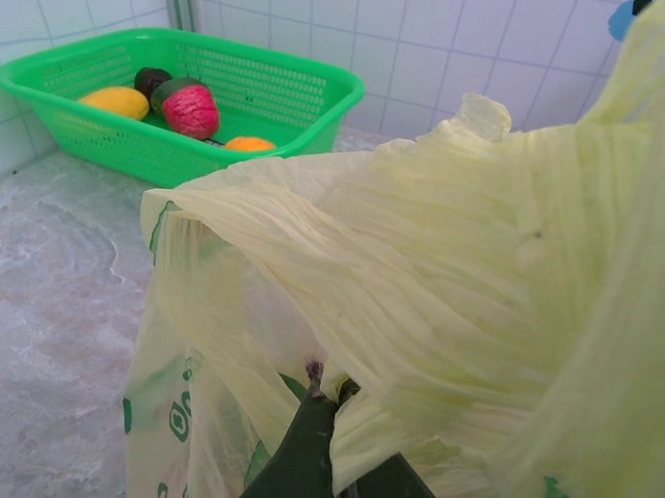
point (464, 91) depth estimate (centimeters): 61.1
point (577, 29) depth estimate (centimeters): 51.7
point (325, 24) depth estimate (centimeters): 62.4
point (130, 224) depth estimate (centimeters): 41.8
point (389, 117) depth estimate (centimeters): 67.6
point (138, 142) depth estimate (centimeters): 40.5
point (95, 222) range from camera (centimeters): 41.6
